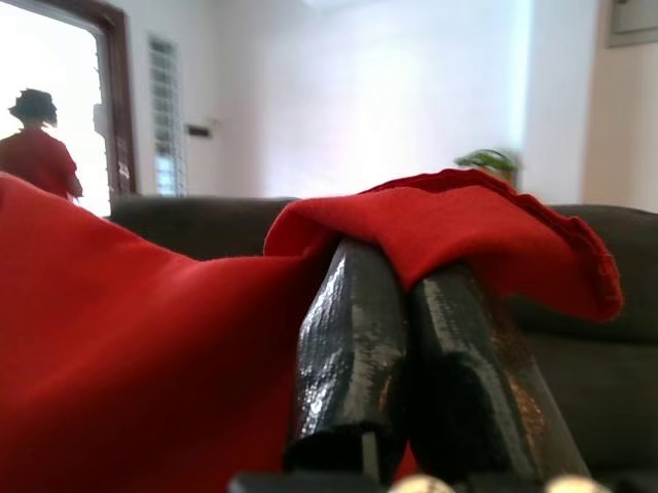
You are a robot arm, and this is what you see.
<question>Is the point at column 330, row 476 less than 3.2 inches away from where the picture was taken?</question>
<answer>yes</answer>
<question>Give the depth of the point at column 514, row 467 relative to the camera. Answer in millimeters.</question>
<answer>Close to 58 millimeters.</answer>
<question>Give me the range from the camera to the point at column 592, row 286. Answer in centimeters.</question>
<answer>8.0 centimeters or so.</answer>
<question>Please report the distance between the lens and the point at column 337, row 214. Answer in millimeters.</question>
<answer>Close to 81 millimeters.</answer>
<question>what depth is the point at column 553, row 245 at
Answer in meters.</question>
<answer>Close to 0.076 meters.</answer>
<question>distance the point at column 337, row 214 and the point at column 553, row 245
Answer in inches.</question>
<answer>My estimate is 1.6 inches.</answer>
